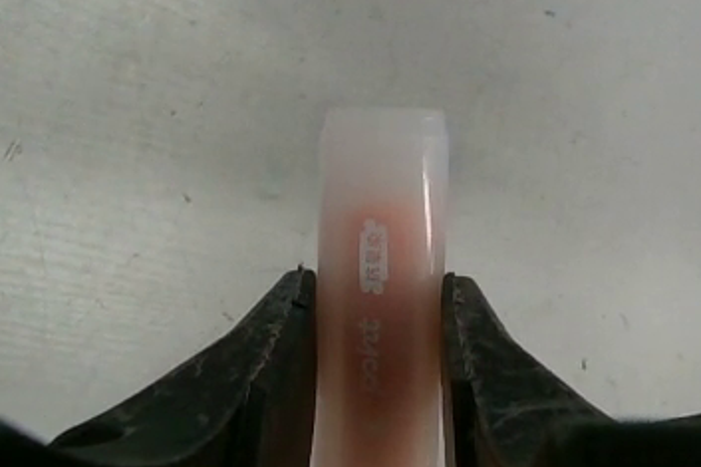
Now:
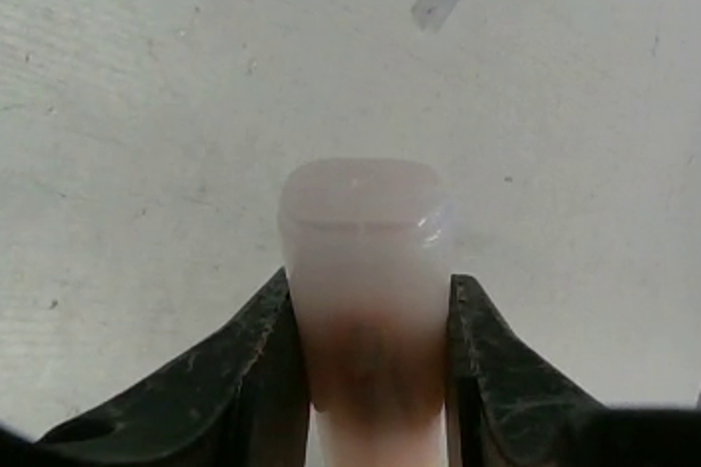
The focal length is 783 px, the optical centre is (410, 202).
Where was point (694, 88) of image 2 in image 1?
out of view
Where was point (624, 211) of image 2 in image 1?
[689, 90]
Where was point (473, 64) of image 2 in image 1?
out of view
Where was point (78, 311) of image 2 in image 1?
[22, 28]
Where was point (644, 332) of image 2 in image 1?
out of view
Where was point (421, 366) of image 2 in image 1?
moved
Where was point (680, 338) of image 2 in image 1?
out of view
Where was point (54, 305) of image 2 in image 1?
out of view
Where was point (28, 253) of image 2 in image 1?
out of view
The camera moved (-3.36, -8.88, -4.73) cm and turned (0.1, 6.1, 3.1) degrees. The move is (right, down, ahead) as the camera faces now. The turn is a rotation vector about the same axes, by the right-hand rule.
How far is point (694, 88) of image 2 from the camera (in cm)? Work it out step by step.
Match in image 1: out of view, so can't triangulate
Depth ≈ 62.4 cm
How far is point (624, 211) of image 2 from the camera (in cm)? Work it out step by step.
Match in image 1: (689, 90)
Lens distortion: small
Corrected for the turn = (689, 90) rotated by (-0.1, -6.1, -3.1) degrees = (592, 83)
Shift in y = 83 - 211 = -128 px
Pixels from centre = 83 - 202 = -119 px
Depth = (focal length · move down - pixels from centre · move ahead) / shift = (783 · (-8.88) - (-119) · (-4.73)) / (-128) = (-6953.04 - 562.87) / (-128) = -7515.91 / (-128) = 58.7 cm
